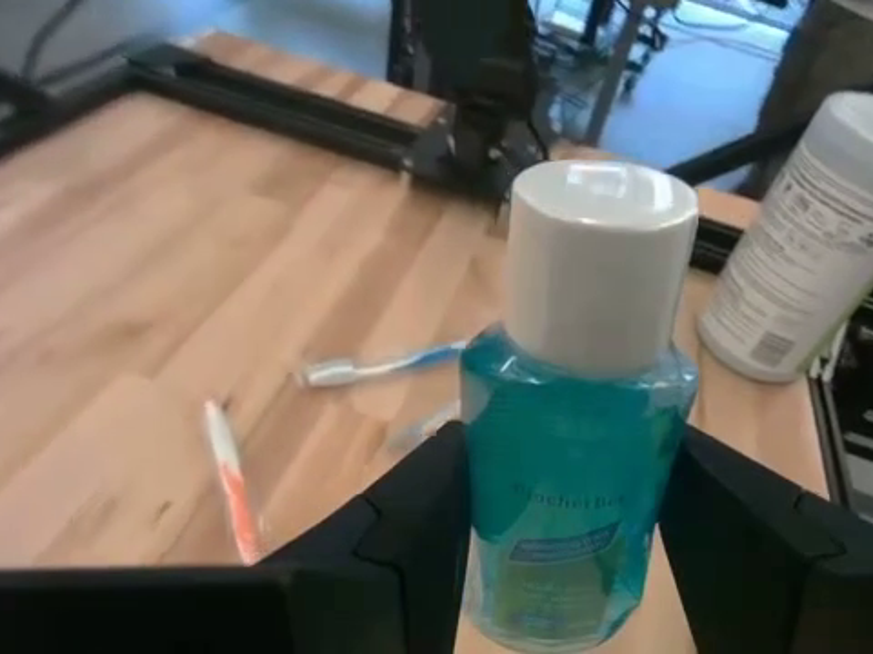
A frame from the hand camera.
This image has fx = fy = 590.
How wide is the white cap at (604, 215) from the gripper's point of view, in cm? Approximately 2.2cm
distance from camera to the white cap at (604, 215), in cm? Approximately 6.8cm
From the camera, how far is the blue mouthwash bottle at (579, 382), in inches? Approximately 3.0in
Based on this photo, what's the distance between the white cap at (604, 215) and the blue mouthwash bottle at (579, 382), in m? Approximately 0.022m
